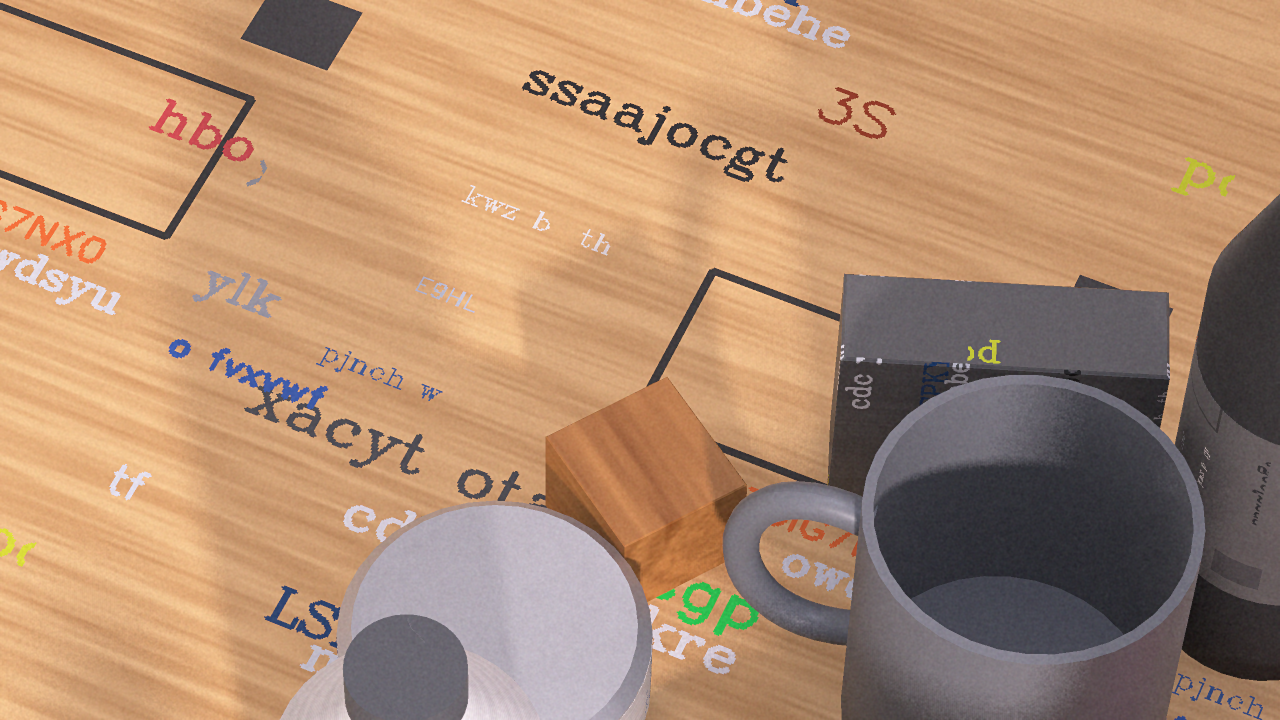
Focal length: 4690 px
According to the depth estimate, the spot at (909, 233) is 5 feet from the camera.
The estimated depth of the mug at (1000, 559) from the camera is 4 feet.
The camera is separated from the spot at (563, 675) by 4 feet.
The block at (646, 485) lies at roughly 4 feet from the camera.
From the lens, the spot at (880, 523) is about 4 feet away.
